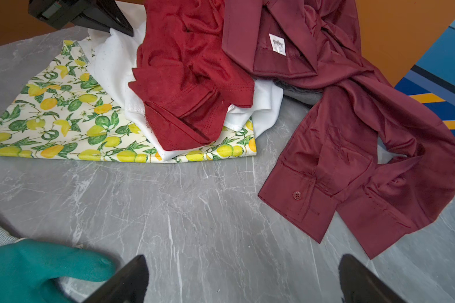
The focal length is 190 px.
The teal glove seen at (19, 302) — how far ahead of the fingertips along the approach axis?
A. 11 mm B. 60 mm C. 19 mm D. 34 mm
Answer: D
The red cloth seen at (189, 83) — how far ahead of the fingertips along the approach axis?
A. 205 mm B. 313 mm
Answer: A
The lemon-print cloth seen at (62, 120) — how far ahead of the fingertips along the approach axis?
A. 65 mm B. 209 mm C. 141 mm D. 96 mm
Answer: B
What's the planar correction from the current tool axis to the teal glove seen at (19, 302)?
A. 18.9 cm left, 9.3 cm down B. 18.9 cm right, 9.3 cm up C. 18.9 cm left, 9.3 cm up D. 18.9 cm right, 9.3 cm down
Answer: A
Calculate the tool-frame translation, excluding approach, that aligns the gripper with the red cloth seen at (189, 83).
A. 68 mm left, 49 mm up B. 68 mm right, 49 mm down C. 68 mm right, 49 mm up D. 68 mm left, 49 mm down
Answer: A
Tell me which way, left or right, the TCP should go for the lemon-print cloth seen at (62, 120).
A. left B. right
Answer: A
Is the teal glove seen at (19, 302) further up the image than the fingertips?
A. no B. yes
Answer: A
